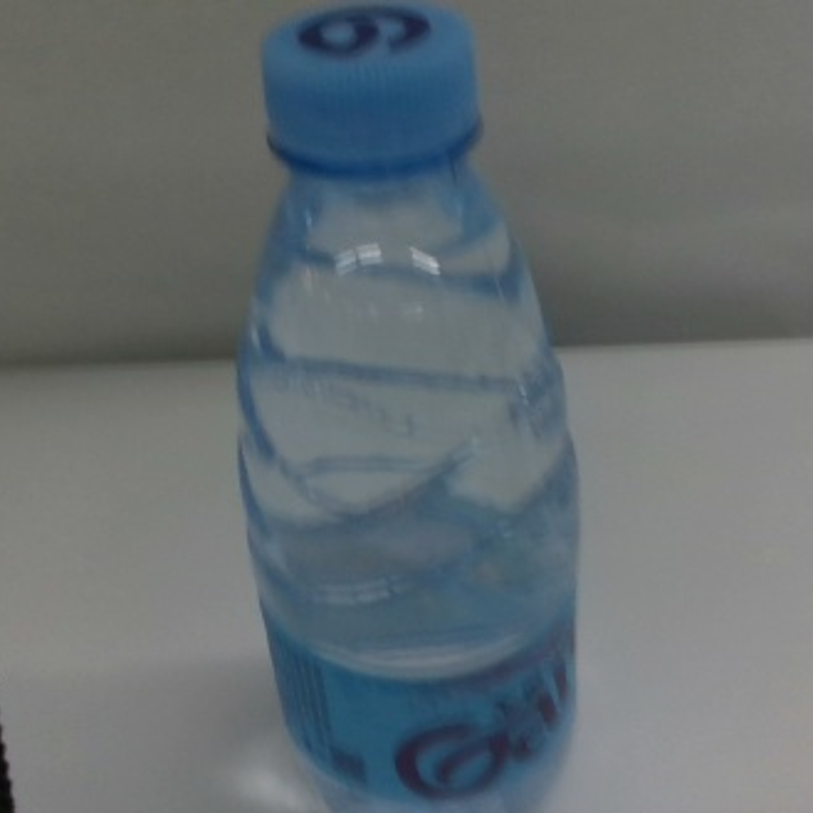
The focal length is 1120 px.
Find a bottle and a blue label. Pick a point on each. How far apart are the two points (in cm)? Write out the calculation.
Bottle: at (401, 628), depth ≈ 19.9 cm
Blue label: at (433, 740), depth ≈ 21.5 cm
Gap in the image plane ≈ 2.4 cm
Depth gap = 21.5 - 19.9 = 1.6 cm
Straight-line distance = √(gap in the image plane² + depth gap²) = √(2.4² + 1.6²) = 2.9 cm
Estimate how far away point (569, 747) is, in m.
0.257
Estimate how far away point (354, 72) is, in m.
0.149
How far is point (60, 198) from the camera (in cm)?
37.1
